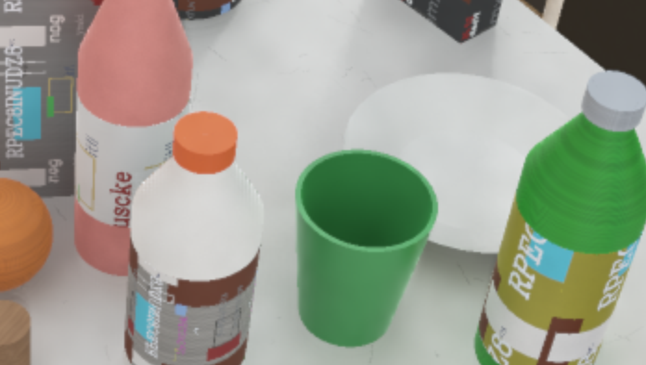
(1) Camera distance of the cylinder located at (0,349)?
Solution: 0.781 metres
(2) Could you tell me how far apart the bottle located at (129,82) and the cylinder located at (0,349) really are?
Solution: 0.149 metres
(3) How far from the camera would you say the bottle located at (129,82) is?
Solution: 0.781 metres
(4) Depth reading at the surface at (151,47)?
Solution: 0.776 metres
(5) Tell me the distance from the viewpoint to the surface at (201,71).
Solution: 1.016 metres
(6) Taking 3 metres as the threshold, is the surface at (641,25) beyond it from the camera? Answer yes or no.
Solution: no
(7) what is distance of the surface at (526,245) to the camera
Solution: 0.787 metres
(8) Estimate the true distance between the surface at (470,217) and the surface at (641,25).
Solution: 0.564 metres
